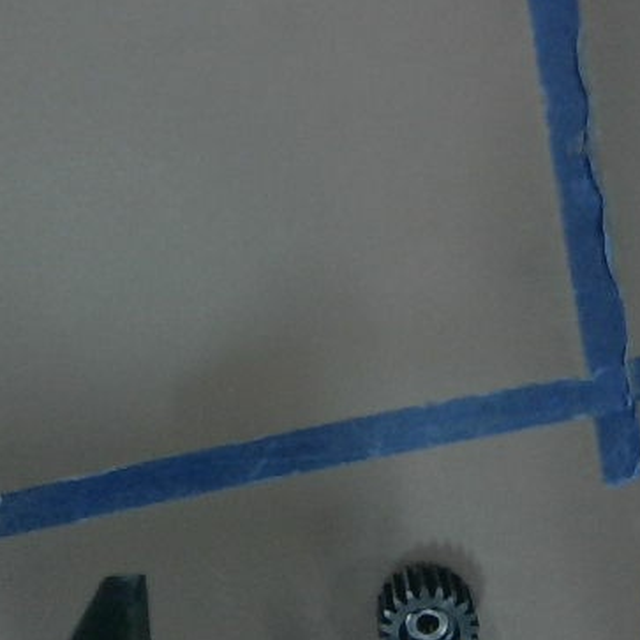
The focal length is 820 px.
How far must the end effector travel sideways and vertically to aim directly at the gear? Right by 0.9 cm; down by 1.6 cm
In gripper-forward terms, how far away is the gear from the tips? Around 2.0 cm
